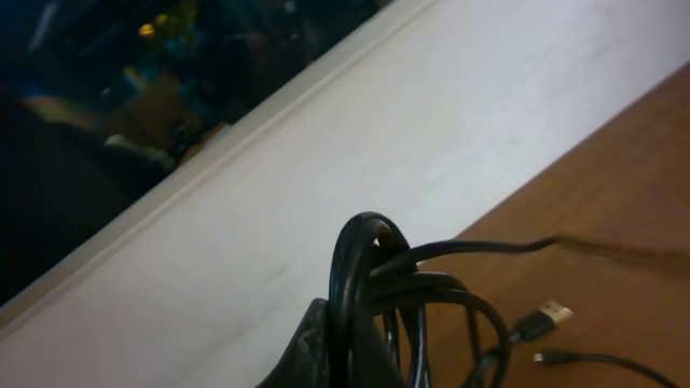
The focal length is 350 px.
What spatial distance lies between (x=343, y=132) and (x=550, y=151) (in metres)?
0.40

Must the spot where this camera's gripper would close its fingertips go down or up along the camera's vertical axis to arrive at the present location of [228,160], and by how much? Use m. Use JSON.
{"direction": "up", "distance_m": 0.083}

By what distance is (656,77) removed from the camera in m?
0.64

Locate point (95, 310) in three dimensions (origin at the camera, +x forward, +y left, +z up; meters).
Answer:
(0.524, 0.378, -0.176)

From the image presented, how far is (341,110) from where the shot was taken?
507 millimetres

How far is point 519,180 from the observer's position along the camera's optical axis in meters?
0.65

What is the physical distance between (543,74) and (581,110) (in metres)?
0.12

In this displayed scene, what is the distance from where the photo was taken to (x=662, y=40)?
0.61 meters

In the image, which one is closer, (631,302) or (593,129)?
(631,302)

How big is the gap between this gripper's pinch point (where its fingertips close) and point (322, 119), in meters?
0.43

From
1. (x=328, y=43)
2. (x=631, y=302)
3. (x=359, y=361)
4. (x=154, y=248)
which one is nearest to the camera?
(x=359, y=361)

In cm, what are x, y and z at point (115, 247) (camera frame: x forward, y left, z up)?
(50.0, 33.1, -7.6)

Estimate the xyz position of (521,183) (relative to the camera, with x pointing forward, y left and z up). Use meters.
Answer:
(0.650, -0.327, 0.020)

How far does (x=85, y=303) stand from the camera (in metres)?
0.52

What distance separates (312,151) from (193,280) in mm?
276

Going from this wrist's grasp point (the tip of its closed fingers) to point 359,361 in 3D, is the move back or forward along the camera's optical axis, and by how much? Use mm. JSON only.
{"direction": "back", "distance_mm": 34}

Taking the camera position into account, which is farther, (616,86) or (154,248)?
(616,86)

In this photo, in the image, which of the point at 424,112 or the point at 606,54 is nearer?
the point at 424,112

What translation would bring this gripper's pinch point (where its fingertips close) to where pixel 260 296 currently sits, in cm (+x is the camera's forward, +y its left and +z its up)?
(49.7, 14.3, -14.0)

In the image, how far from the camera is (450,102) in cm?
54.8

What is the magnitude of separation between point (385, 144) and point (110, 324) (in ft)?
1.68

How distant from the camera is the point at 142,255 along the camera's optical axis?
0.51 metres

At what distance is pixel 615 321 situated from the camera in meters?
0.41

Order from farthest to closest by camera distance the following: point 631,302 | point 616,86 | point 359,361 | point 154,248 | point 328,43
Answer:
point 616,86
point 328,43
point 154,248
point 631,302
point 359,361

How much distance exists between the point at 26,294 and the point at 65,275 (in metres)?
0.07

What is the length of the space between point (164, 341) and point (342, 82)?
1.655 ft

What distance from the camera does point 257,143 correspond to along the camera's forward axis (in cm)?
49.7
